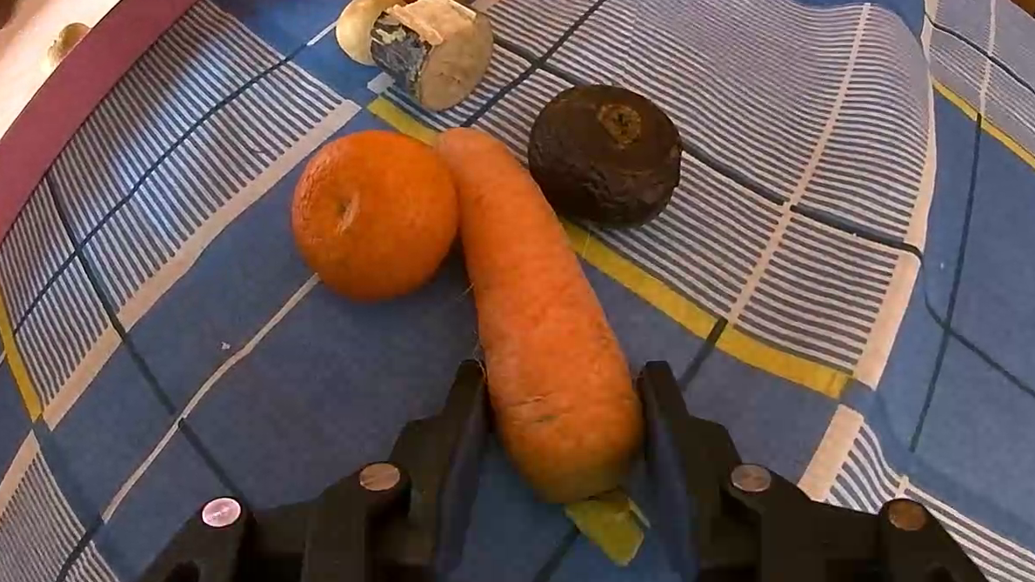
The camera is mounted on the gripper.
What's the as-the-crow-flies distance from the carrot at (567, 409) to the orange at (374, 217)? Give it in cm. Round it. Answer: 6 cm
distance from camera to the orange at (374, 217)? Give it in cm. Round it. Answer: 11 cm
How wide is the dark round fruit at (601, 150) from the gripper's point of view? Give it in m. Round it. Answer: 0.04 m
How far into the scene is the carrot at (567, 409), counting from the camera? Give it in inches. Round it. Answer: 4 in
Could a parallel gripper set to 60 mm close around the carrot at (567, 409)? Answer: Yes
